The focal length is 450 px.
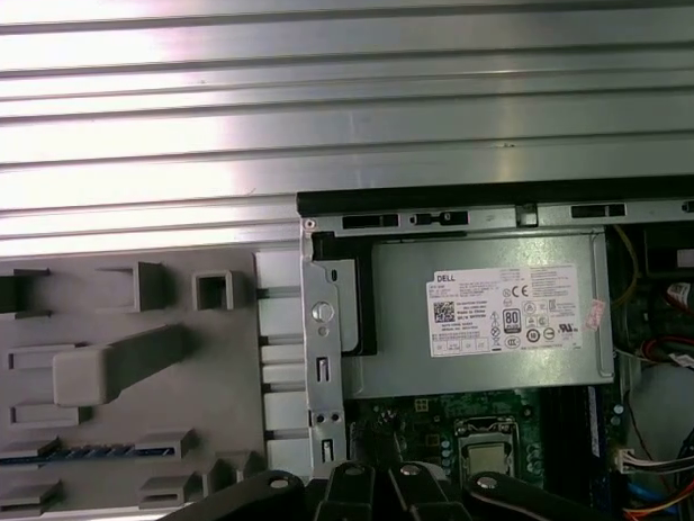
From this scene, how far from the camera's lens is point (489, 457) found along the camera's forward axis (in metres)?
0.353

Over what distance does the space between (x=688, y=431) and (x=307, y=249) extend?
0.381 m

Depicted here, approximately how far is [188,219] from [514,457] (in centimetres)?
33.2

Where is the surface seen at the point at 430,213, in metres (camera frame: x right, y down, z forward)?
(0.040, -0.023, 0.214)

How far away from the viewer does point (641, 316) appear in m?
0.359

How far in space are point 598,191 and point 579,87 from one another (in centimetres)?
22.7

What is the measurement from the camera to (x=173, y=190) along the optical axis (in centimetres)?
37.7

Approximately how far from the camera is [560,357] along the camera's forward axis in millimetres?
222

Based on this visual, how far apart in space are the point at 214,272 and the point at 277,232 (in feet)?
0.229

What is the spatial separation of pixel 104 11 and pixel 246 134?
0.165 meters

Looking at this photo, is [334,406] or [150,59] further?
[150,59]

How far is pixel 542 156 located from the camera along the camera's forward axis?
38.6cm

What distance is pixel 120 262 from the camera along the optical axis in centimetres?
36.7

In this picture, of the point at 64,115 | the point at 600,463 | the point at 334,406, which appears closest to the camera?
the point at 334,406

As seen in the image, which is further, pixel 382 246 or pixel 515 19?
pixel 515 19

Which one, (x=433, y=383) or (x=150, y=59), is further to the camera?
(x=150, y=59)

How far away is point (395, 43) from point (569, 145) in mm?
176

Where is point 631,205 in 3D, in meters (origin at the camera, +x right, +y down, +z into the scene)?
(0.139, -0.027, 0.216)

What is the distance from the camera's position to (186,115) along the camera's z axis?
0.380 metres

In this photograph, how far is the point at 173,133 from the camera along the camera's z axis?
379mm

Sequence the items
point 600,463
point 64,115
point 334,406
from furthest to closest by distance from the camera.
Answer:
point 64,115 > point 600,463 > point 334,406

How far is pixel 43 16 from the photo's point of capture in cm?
38.1

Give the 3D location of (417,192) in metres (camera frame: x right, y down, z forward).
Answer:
(0.034, -0.032, 0.212)
